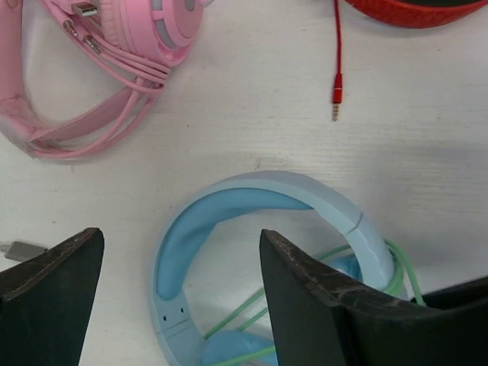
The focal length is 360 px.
**Which direction, right or left, would you tug the padded ear cup at pixel column 110, row 24 to get it farther from the middle of the image? Format: JSON**
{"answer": "left"}

**If the padded ear cup at pixel column 110, row 24 had to be moved to sit on the centre marker, should it go right or left? Format: JSON**
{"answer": "right"}

